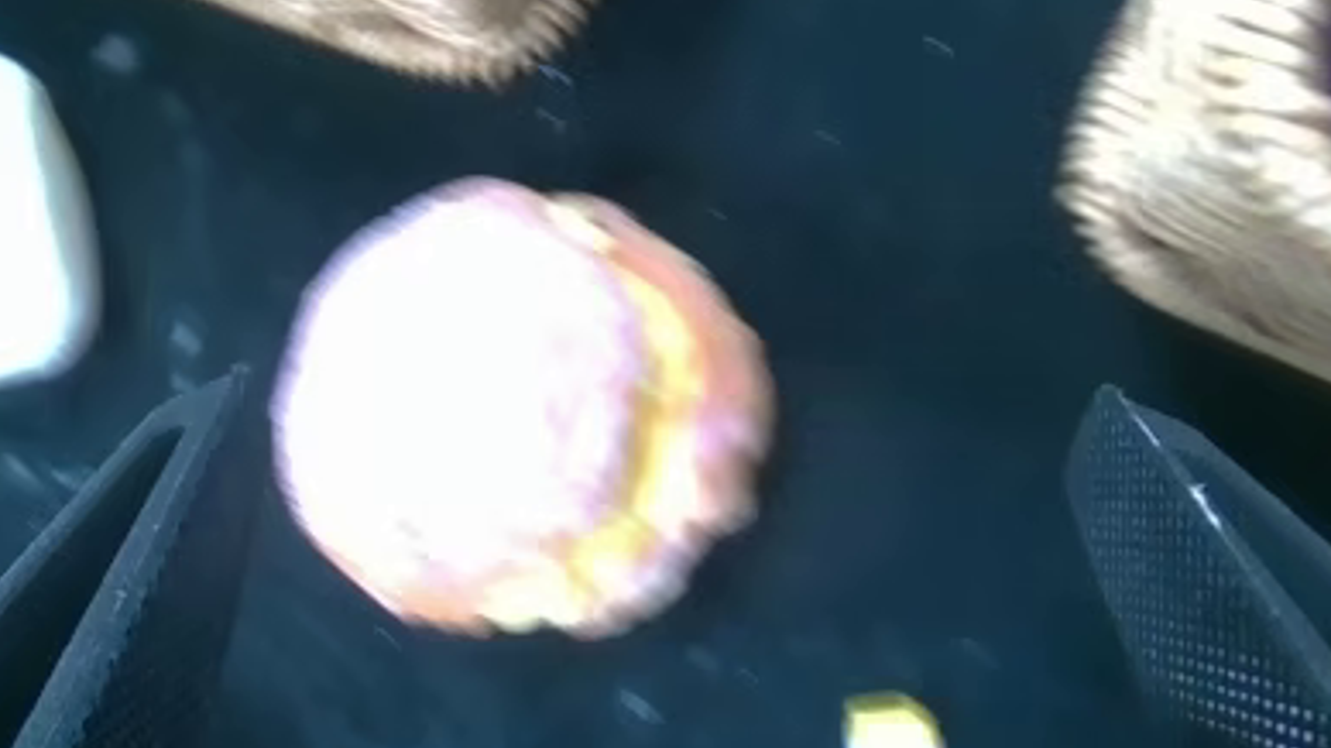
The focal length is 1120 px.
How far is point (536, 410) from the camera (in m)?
0.15
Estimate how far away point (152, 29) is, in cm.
21.7
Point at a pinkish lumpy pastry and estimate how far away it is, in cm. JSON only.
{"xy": [519, 396], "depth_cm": 15.5}
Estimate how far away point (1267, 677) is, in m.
0.09
